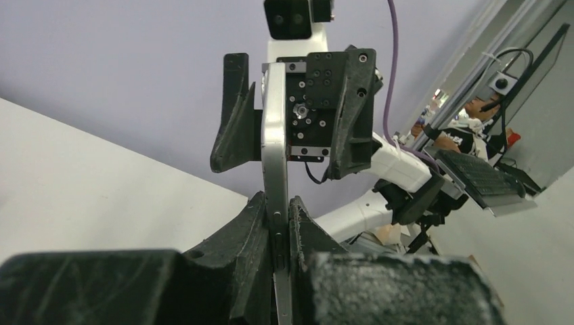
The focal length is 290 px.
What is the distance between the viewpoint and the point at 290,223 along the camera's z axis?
105mm

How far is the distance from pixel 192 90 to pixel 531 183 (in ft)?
9.269

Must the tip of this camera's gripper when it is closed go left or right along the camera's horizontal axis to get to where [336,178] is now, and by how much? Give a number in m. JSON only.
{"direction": "right", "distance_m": 0.034}

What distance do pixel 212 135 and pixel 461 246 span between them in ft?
8.936

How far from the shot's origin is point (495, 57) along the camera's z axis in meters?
0.617

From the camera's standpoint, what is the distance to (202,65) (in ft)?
2.285

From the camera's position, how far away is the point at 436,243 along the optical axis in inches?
116.33

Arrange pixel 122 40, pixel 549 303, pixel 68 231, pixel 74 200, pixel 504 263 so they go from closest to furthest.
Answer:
pixel 68 231, pixel 74 200, pixel 122 40, pixel 549 303, pixel 504 263

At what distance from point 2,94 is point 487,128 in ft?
3.649

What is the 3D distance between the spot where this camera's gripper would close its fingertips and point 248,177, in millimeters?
712

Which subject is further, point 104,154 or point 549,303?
point 549,303

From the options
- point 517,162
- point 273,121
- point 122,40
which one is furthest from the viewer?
point 517,162

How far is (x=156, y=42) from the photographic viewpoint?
67.2 centimetres

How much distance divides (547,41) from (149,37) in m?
0.790

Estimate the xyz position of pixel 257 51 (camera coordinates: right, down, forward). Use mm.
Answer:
(-78, -267, 682)

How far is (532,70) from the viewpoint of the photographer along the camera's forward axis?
1.678 ft

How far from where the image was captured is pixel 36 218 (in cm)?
51.1

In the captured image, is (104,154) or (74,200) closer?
(74,200)

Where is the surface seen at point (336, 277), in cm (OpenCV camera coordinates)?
(0.5, 1.2, 3.2)

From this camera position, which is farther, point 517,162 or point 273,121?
point 517,162

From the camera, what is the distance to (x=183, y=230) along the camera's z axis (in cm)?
64.1

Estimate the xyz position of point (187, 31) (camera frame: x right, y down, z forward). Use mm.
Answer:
(-236, -305, 661)

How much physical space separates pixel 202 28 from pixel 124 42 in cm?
18.8

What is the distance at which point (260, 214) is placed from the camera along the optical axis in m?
0.110

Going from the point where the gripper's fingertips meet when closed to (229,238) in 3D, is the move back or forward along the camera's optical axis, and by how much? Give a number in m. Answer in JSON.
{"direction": "back", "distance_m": 0.061}

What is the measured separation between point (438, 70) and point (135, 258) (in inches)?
34.16

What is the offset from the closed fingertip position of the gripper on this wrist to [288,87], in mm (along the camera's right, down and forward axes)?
(3, -91, 130)
